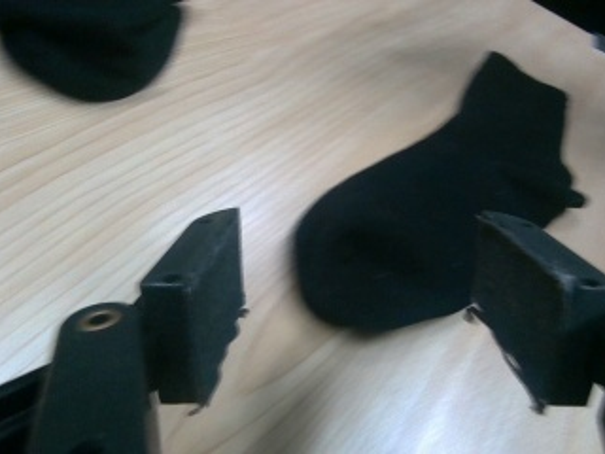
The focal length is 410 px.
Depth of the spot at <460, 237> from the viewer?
18.8 centimeters
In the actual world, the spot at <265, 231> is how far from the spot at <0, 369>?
9.4 centimeters
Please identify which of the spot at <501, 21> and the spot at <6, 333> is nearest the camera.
the spot at <6, 333>
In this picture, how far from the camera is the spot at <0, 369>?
11.9 centimeters
